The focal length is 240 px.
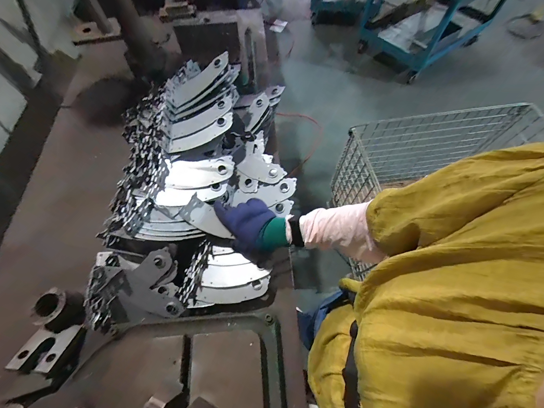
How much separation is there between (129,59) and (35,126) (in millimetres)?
690

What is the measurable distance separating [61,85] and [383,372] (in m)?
1.746

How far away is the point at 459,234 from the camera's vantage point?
213 millimetres

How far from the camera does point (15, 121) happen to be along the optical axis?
1094 mm

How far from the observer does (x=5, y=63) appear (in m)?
1.051

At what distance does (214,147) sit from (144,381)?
0.542 metres

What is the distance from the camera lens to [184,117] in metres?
0.630

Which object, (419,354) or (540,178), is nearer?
(540,178)

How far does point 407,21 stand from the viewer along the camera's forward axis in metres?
1.778

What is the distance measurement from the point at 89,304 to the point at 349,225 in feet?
1.929

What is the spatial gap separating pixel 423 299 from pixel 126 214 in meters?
0.564

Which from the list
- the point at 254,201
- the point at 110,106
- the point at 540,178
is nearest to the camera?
the point at 540,178

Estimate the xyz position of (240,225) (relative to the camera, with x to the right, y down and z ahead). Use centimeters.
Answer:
(-6.9, 4.7, 53.3)

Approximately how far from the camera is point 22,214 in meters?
0.671

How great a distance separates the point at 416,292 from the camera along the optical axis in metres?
0.217

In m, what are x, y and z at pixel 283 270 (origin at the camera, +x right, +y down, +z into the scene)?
(0.029, 0.175, 0.631)

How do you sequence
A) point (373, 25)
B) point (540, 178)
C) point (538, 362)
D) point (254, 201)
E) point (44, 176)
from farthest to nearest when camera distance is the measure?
point (373, 25), point (44, 176), point (254, 201), point (540, 178), point (538, 362)

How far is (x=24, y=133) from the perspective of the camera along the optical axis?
1122 mm

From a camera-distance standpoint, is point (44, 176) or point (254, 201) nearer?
point (254, 201)

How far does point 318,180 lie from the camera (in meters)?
1.791

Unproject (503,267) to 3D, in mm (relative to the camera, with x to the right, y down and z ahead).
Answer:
(171, 47, 177)

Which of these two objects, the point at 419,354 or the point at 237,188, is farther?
the point at 237,188

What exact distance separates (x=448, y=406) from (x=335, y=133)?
4.537 feet
